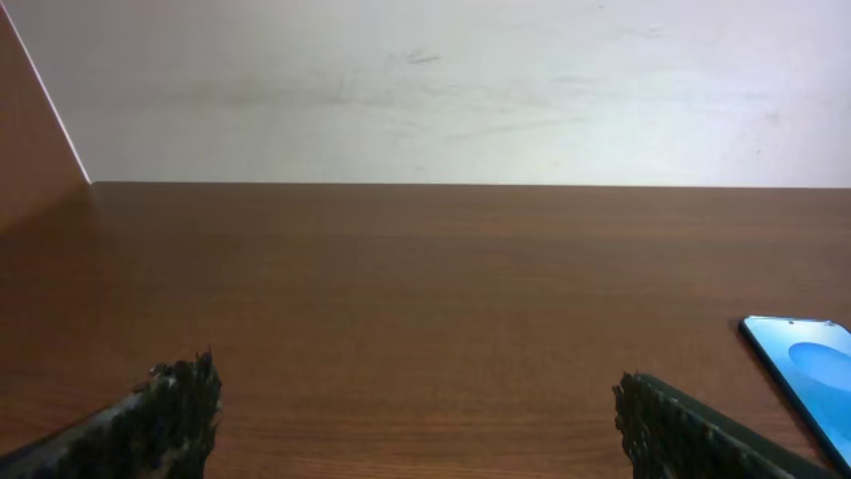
My fingers vs the phone at pixel (802, 346): how far apart, left to right? (Unit: centimeters)
The horizontal offset in the image from the tool tip to the phone at pixel (802, 346) is 29 cm to the right.

how far is the phone at pixel (802, 346) in front of gripper along the direction its pointing
(Unit: centimeters)
Along the tool axis, the phone at pixel (802, 346) sits beyond the tool tip by 19 cm.

